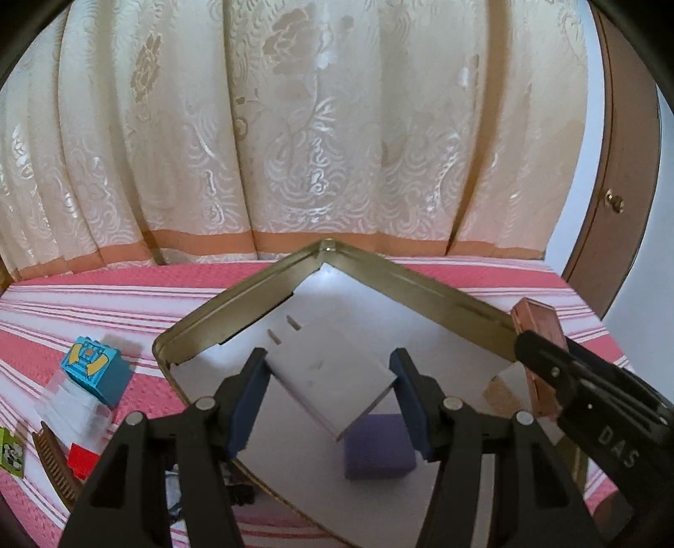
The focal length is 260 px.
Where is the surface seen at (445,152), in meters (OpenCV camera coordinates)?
(0.138, -0.162, 0.254)

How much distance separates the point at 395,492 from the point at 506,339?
158 millimetres

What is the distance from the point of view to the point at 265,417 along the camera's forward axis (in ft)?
0.509

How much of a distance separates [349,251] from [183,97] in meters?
0.240

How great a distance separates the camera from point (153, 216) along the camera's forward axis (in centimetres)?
27.8

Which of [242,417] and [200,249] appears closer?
[242,417]

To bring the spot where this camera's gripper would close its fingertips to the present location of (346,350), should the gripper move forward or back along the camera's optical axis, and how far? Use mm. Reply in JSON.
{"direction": "back", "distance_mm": 25}

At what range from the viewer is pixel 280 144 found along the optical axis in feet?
0.785

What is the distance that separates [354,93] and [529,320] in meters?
0.246

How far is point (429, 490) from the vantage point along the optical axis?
4.48 inches

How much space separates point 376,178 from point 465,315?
6.95 inches

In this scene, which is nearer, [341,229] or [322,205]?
[322,205]

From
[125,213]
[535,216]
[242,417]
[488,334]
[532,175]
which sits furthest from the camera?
[535,216]

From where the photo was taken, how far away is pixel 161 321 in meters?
0.220

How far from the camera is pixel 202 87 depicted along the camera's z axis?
17.0 cm

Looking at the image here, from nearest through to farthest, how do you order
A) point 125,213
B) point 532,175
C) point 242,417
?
point 242,417 < point 125,213 < point 532,175

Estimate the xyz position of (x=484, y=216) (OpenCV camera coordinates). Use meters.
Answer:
(0.220, -0.102, 0.309)

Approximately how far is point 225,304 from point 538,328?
219mm

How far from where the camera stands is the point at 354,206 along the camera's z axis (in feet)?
0.954

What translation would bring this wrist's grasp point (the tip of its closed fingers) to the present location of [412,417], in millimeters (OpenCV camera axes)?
(29, 10, -52)

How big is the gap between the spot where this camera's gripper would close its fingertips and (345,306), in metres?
0.116

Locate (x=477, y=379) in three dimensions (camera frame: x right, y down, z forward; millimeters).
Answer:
(124, 76, 181)

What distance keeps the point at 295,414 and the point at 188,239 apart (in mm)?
258

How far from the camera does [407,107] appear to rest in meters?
0.228

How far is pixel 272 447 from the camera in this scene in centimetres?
13.8

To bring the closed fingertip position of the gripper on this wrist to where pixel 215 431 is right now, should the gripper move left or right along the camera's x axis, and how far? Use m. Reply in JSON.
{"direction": "left", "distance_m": 0.035}

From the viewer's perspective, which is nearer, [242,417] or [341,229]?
[242,417]
